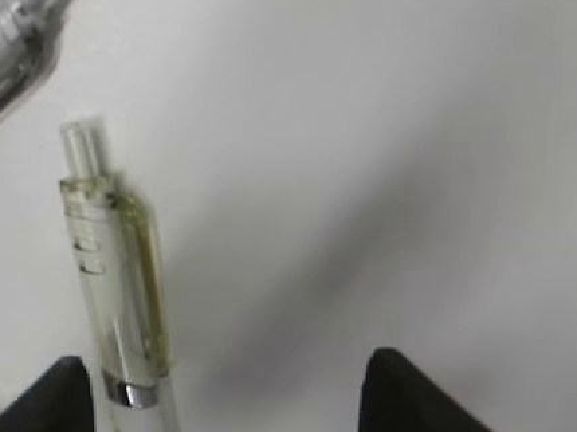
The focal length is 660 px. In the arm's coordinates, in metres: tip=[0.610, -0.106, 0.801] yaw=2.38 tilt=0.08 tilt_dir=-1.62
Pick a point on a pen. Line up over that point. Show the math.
Pen: at (0, 51)
Spot straight below the gripper: (233, 334)
Offset right in the image: about -0.042 m
Offset up in the image: about 0.060 m
Image right, in the arm's axes = (cos(yaw), sin(yaw)) = (cos(2.38), sin(2.38)) = (-0.724, 0.690)
Image up, in the arm's axes = (-sin(yaw), cos(yaw)) = (-0.690, -0.724)
Move = offset right * image right + offset up * image up = -0.042 * (-0.724, 0.690) + 0.060 * (-0.690, -0.724) = (-0.011, -0.072) m
Goal = tip + move = (0.610, -0.106) + (-0.011, -0.072) = (0.599, -0.178) m
Distance to move = sqrt((-0.011)^2 + (-0.072)^2) = 0.073 m
Already lined up (within 0.02 m)? 0.073 >= 0.02, so no
